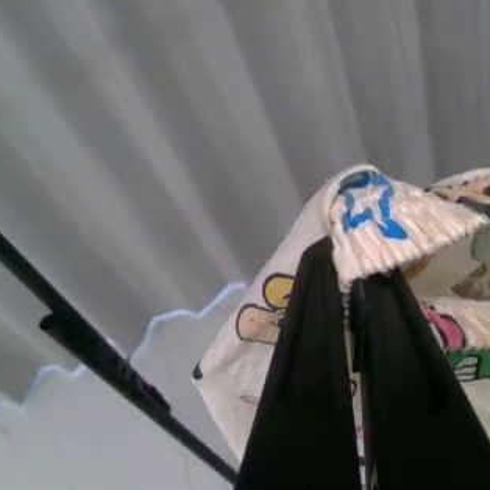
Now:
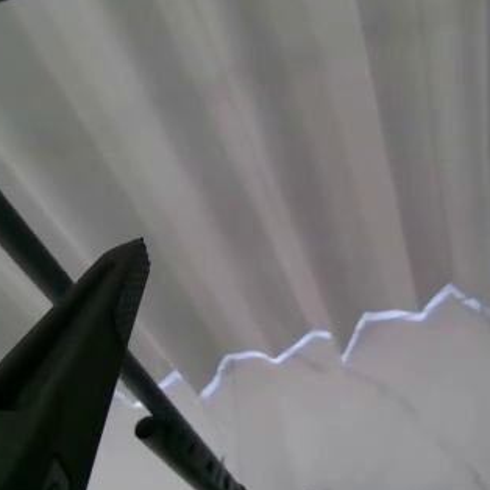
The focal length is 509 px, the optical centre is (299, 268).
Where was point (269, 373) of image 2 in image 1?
[194, 328]
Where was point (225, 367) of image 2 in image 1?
[153, 328]
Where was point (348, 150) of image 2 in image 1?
[229, 107]
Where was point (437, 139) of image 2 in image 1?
[307, 90]
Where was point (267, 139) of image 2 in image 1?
[152, 104]
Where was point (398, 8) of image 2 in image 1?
out of view
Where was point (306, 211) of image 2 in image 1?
[201, 168]
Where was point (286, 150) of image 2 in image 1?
[172, 113]
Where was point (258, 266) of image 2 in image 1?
[166, 226]
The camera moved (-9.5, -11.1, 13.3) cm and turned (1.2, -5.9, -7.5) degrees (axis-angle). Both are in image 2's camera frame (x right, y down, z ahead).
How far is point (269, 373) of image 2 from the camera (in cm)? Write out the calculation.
In image 1: (194, 328)
Lens distortion: small
With the camera's turn undone = (194, 328) rotated by (-1.2, 5.9, 7.5) degrees = (240, 327)
Shift in y = 327 − 373 = -46 px
Pixels from centre = 327 − 268 = 59 px
Depth = (focal length × move down − pixels from centre × move ahead) / shift = (509 × (-11.1) − 59 × 13.3) / (-46) = (-5649.9 − 784.7) / (-46) = -6434.6 / (-46) = 139.9 cm
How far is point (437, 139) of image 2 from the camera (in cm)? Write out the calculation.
In image 1: (307, 90)
Lens distortion: small
With the camera's turn undone = (307, 90) rotated by (-1.2, 5.9, 7.5) degrees = (382, 106)
Shift in x = 382 − 437 = -55 px
Pixels from centre = 382 − 299 = 83 px
Depth = (focal length × move right − pixels from centre × move ahead) / shift = (509 × (-9.5) − 83 × 13.3) / (-55) = (-4835.5 − 1103.9) / (-55) = -5939.4 / (-55) = 108.0 cm
